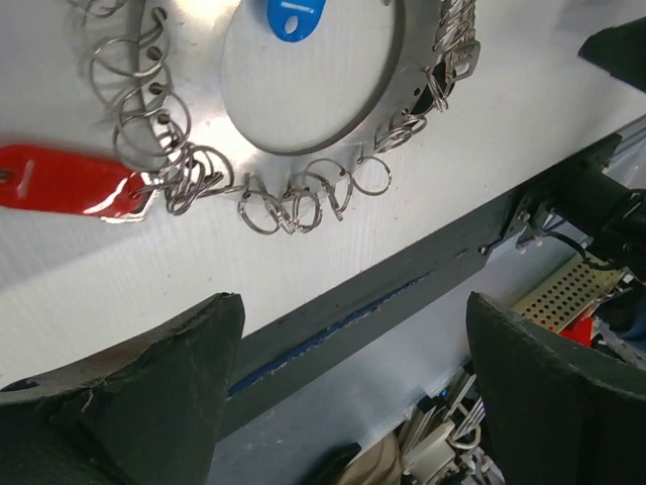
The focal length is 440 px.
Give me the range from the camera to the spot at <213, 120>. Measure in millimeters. approx. 173 millimeters
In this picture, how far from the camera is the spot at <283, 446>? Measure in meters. approx. 0.462 meters
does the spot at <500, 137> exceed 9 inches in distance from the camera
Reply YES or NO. YES
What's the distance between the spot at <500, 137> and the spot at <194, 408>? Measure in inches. approx. 12.0 inches
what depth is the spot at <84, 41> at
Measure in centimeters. approx. 13.2 centimeters
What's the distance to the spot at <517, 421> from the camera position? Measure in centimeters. approx. 9.7 centimeters
